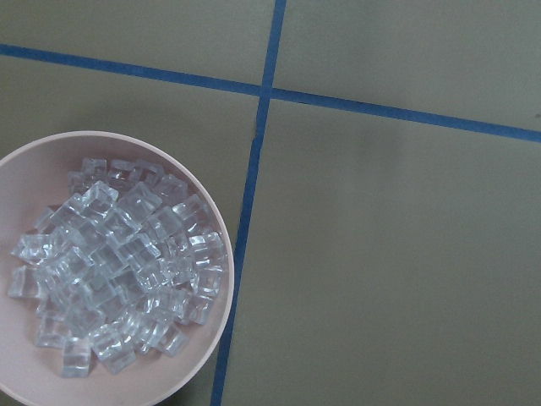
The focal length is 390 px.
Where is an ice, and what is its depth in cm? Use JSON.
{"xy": [76, 367], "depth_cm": 31.1}
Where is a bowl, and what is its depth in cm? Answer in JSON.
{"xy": [35, 169], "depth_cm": 29.5}
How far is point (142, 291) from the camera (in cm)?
31.4
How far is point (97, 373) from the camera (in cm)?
31.7
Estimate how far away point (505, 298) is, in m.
0.38
